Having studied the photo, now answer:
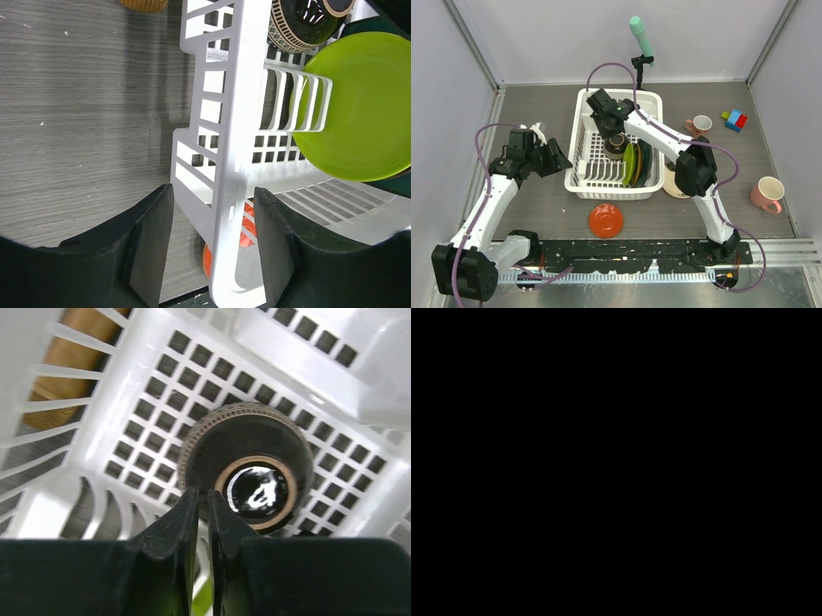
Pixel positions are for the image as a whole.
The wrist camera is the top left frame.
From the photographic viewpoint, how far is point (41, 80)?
0.712 feet

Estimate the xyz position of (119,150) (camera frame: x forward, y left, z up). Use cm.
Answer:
(25.9, 7.9, 0.3)

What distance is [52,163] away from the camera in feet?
0.771

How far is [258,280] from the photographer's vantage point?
181mm

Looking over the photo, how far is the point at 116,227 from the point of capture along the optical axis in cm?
8.7

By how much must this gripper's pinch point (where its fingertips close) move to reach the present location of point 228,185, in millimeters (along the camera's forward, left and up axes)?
(-3, -9, 2)

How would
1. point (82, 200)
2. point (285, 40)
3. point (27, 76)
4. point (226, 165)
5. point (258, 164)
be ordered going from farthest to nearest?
1. point (258, 164)
2. point (285, 40)
3. point (82, 200)
4. point (27, 76)
5. point (226, 165)

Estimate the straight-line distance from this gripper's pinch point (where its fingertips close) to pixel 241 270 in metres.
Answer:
0.074

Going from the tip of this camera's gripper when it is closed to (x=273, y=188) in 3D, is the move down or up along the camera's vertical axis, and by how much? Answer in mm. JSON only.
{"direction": "down", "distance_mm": 25}

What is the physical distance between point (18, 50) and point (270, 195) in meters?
0.208

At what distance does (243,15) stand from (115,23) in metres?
0.147

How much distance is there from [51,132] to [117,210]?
94 mm

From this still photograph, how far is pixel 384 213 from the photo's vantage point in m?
0.304

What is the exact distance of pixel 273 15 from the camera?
10.23 inches

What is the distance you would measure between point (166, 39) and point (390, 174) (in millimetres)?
257

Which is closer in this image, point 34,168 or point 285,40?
point 34,168

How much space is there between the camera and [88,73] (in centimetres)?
23.1

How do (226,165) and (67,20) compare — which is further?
(67,20)

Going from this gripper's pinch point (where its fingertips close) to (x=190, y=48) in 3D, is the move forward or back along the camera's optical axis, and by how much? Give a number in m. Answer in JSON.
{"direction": "forward", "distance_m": 0.076}

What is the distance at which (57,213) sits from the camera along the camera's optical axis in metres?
0.247

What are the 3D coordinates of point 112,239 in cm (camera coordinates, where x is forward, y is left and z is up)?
(7.4, 2.4, -2.3)

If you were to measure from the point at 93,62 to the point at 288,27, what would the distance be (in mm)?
180

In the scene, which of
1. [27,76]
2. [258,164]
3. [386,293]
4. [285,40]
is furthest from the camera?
[258,164]

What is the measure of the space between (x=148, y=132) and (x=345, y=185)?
10.70 inches

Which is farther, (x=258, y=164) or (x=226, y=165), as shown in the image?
(x=258, y=164)

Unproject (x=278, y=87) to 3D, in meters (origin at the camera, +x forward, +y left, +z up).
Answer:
(0.289, -0.078, 0.070)

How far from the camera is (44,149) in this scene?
23.0 cm
